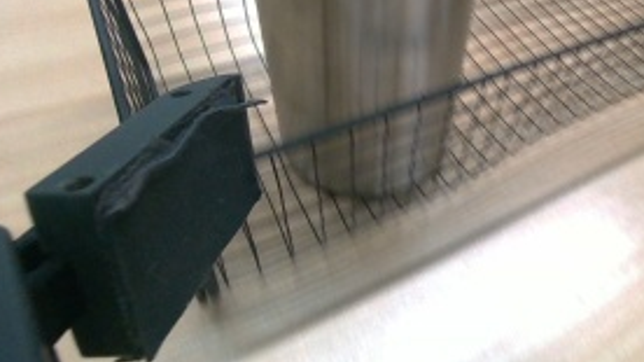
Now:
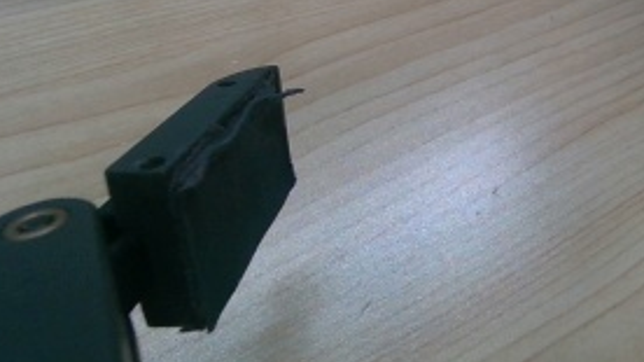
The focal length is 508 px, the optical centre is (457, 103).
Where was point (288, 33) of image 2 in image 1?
out of view
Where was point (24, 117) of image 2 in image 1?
out of view
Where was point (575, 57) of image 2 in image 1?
out of view
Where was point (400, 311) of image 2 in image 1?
out of view
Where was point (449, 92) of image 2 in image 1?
out of view
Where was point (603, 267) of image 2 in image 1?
out of view
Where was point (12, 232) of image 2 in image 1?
on the gripper
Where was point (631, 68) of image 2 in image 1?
out of view
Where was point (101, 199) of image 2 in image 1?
out of view
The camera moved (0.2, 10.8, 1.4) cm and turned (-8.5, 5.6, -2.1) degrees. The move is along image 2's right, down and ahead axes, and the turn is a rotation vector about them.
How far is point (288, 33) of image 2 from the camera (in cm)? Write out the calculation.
Match in image 1: out of view, so can't triangulate
Depth ≈ 17.6 cm
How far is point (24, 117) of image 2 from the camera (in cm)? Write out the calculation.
Match in image 1: out of view, so can't triangulate
Depth ≈ 14.0 cm
